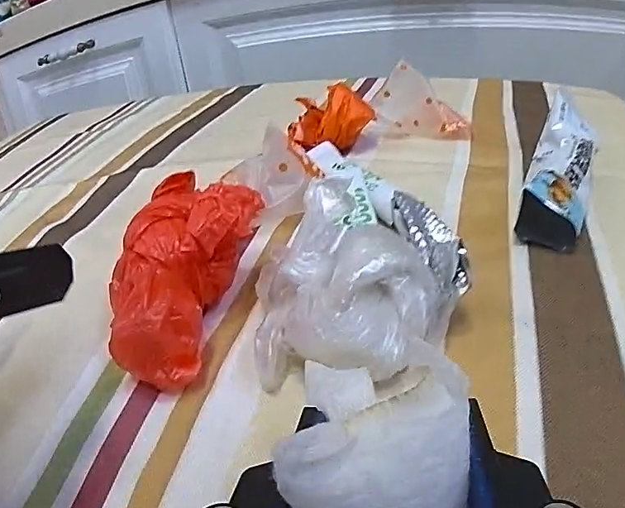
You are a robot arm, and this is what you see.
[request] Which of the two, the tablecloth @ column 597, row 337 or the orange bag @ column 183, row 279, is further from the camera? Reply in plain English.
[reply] Measured from the camera, the farther of the tablecloth @ column 597, row 337 and the orange bag @ column 183, row 279 is the orange bag.
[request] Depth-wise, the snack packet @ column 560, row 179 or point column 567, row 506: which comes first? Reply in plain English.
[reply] For the snack packet @ column 560, row 179 versus point column 567, row 506, closer to the camera is point column 567, row 506.
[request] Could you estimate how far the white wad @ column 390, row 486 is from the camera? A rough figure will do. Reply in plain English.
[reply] The camera is separated from the white wad @ column 390, row 486 by 8 cm.
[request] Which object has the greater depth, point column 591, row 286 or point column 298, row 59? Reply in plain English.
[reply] Of point column 591, row 286 and point column 298, row 59, the more distant from the viewpoint is point column 298, row 59.
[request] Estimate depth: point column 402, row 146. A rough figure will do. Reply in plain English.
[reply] The distance from the camera to point column 402, row 146 comes out to 32 cm.
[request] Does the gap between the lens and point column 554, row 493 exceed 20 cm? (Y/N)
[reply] N.
